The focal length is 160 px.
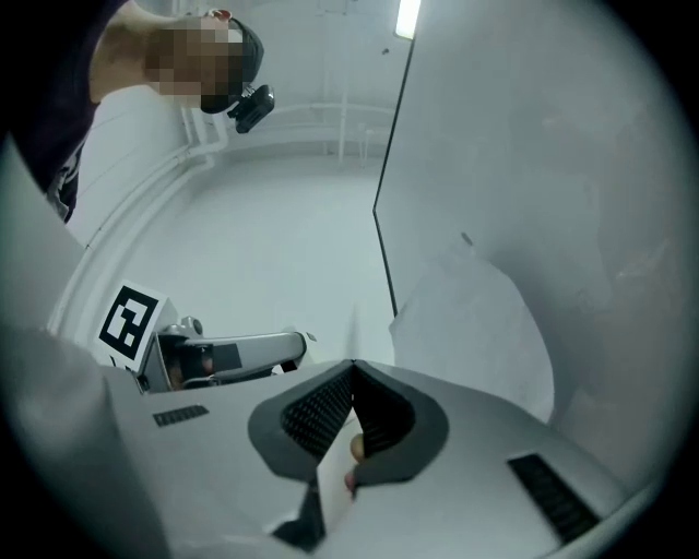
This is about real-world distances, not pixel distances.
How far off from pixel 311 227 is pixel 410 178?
83.3cm

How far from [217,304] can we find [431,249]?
35.91 inches

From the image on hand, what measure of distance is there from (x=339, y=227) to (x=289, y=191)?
26.10 inches

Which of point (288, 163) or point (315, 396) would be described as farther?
point (288, 163)

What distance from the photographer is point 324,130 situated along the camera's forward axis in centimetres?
150.8

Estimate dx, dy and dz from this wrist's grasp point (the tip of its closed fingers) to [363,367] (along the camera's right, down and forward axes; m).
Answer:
(0.015, 0.000, -0.013)

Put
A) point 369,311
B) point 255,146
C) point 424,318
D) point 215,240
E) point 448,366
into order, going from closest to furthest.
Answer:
point 448,366, point 424,318, point 369,311, point 215,240, point 255,146

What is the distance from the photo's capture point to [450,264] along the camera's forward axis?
0.483 feet

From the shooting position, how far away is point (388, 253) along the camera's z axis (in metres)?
0.422

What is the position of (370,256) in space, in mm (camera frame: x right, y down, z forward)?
(117, -132, 916)

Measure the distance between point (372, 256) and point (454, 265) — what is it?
0.786 metres

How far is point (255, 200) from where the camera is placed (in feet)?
3.902

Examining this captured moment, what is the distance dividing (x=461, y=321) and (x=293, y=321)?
658 mm

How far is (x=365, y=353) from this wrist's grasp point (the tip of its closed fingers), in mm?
569

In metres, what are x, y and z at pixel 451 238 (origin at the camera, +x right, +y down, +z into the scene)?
(0.126, -0.051, 0.183)

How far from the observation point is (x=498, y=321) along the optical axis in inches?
3.68

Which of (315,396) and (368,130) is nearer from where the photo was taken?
(315,396)

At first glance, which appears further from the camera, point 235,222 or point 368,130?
point 368,130

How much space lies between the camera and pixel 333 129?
1.503 metres

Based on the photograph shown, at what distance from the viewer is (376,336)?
2.162ft

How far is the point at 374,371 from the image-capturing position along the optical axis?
86 millimetres

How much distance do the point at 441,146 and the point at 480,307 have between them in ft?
0.727

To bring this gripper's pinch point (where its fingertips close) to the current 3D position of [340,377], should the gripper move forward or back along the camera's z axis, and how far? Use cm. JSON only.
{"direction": "back", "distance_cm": 2.0}

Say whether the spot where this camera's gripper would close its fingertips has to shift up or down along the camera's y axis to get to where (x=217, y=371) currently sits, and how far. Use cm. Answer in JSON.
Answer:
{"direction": "down", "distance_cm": 1.9}

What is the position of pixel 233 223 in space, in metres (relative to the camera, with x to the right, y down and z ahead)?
(-0.847, -0.408, 1.017)

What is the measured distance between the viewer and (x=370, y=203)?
4.067ft

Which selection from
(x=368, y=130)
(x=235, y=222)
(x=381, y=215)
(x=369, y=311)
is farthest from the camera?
(x=368, y=130)
